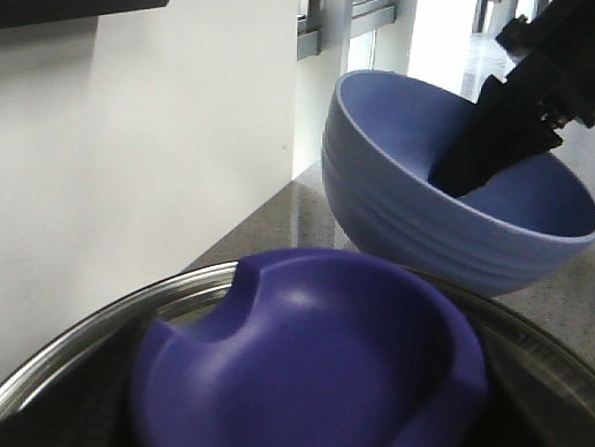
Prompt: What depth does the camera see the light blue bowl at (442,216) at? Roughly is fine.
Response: Approximately 24 cm

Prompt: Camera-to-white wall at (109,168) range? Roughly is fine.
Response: Approximately 49 cm

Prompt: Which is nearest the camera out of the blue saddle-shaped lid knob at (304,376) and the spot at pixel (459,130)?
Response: The blue saddle-shaped lid knob at (304,376)

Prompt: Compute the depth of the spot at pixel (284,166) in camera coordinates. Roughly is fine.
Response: Approximately 84 cm

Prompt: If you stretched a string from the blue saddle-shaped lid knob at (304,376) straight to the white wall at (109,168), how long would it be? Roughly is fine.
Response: Approximately 43 cm

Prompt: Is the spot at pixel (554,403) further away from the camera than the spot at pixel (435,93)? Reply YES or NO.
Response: NO

